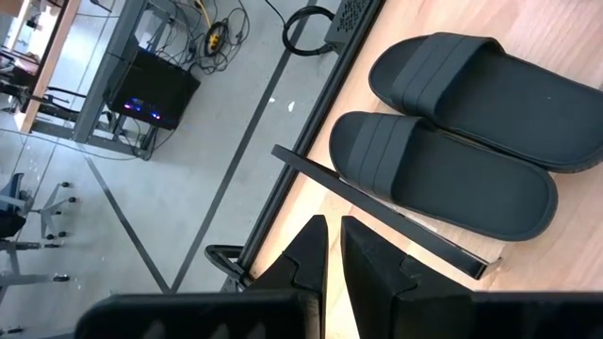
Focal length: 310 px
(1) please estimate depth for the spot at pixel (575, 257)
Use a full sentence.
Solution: Along the camera's viewing axis, the spot at pixel (575, 257) is 28.8 centimetres out.
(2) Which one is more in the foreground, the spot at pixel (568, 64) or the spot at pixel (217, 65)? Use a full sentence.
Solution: When the spot at pixel (568, 64) and the spot at pixel (217, 65) are compared by distance to the camera, the closer is the spot at pixel (568, 64).
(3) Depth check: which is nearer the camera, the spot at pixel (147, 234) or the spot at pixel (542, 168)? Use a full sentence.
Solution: Of the spot at pixel (147, 234) and the spot at pixel (542, 168), the lower depth value goes to the spot at pixel (542, 168).
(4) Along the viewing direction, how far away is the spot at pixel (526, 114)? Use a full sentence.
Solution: Seen from the camera, the spot at pixel (526, 114) lies at a depth of 27.5 centimetres.
